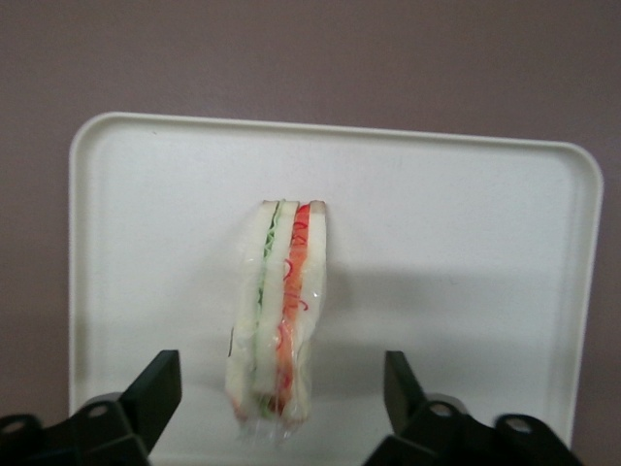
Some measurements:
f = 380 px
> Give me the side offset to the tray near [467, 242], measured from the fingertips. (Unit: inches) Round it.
5 inches right
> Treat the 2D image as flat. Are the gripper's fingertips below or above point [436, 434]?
Above
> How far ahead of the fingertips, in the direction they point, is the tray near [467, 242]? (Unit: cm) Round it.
12 centimeters
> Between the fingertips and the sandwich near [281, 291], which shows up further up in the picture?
The sandwich near [281, 291]
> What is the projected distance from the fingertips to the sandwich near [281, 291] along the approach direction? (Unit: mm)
48 millimeters
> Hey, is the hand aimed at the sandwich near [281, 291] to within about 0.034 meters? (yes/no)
Yes
